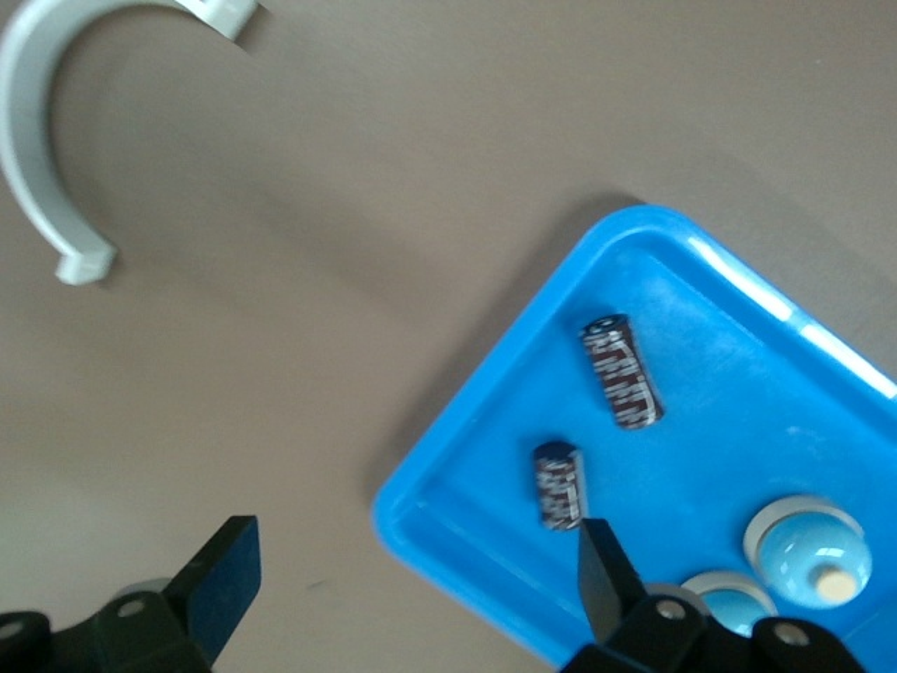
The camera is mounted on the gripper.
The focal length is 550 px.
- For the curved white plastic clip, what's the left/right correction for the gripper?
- 21.3 cm left.
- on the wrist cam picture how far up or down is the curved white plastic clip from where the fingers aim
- 22.0 cm up.
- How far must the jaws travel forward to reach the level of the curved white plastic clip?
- Roughly 14.9 cm.
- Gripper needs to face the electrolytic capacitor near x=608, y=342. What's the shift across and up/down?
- 9.4 cm right and 5.1 cm up.
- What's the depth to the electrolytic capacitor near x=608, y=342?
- Roughly 29.1 cm.
